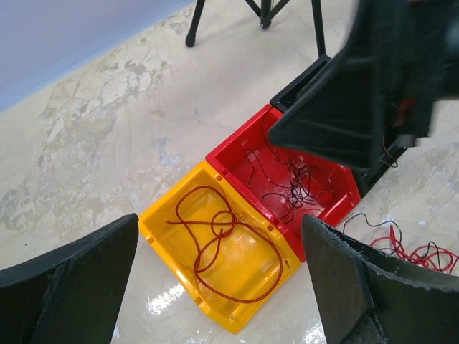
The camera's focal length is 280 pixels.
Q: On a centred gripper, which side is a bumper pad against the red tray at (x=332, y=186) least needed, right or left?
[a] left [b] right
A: [a]
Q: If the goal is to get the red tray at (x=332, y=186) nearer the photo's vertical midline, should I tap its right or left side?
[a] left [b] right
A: [b]
